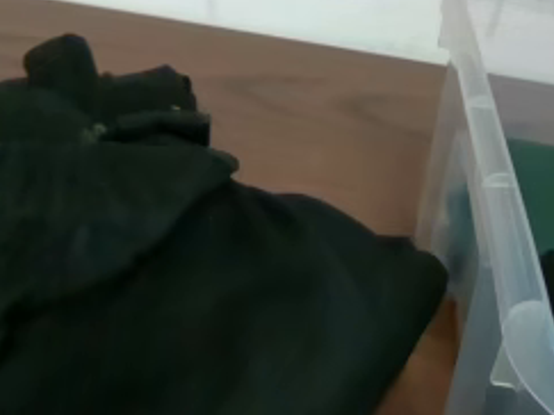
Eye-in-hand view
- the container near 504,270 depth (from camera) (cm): 18.5
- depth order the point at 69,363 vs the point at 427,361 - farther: point at 427,361
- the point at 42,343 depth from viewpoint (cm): 25.1
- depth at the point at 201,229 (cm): 29.7
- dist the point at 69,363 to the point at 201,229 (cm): 7.4
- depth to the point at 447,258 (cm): 34.8
